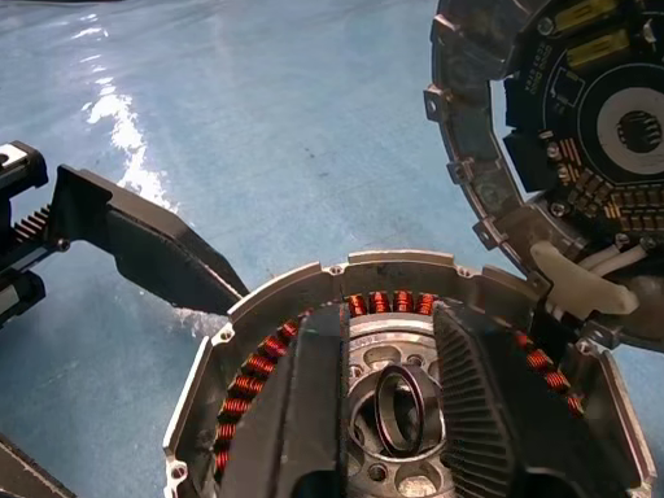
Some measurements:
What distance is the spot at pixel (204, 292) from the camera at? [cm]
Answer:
About 14.6 cm from the camera.
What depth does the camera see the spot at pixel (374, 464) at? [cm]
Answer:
Around 10.5 cm.
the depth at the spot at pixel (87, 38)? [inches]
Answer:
Approximately 16.9 in.
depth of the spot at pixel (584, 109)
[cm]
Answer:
9.8 cm, roughly.
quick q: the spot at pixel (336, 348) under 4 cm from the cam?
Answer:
No.
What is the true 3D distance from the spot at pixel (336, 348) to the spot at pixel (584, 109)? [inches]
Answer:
It comes to 2.6 in.
